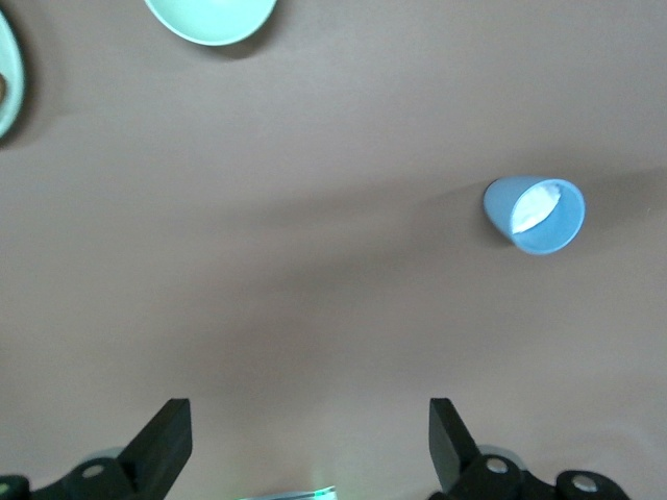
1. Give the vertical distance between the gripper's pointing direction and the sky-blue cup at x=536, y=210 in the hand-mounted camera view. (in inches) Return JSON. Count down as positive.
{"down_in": -3.4}
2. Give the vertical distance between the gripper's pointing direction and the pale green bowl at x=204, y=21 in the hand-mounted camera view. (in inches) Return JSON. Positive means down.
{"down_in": -11.0}
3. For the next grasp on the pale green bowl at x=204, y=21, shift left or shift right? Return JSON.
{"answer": "left"}
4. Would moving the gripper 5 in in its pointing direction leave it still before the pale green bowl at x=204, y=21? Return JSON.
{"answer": true}
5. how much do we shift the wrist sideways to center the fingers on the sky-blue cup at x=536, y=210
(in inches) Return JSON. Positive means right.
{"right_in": 9.8}
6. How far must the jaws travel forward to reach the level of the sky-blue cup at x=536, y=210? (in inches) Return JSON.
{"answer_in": 12.9}
